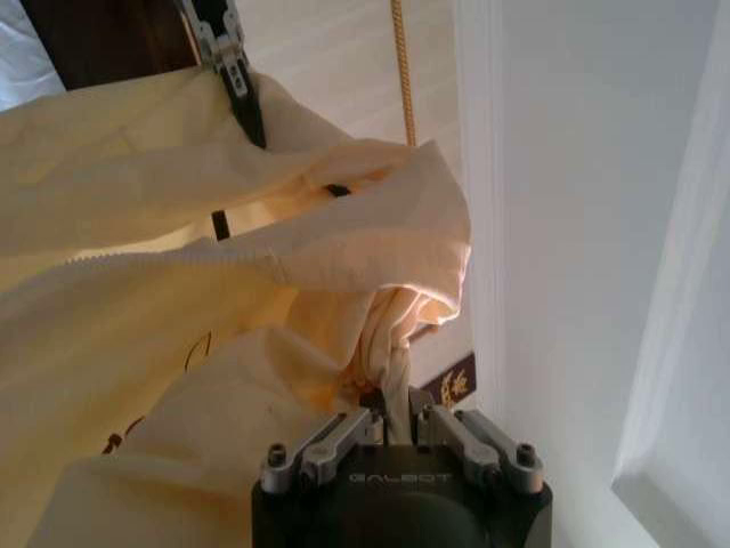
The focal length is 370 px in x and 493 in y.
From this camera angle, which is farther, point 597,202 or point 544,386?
point 544,386

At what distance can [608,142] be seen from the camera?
1.459 metres

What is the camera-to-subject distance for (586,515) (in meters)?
2.485

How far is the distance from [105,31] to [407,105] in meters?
1.228

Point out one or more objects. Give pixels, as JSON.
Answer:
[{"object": "fabric", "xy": [228, 332]}]

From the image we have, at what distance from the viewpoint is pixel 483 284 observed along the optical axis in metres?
2.495

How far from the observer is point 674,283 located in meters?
1.470

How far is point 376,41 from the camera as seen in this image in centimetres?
166.1

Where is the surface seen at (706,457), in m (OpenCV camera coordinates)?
(1.516, 0.599, 1.679)

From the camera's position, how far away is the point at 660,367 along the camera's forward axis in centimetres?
168.1

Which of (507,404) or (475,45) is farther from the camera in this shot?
(507,404)

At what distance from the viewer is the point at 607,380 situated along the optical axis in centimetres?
190.3

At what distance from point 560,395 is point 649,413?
0.517 m

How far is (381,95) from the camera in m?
1.761

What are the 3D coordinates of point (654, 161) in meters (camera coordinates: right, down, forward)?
(1.023, -0.324, 1.339)

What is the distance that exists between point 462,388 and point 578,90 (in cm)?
185.1

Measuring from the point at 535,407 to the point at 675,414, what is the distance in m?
0.930
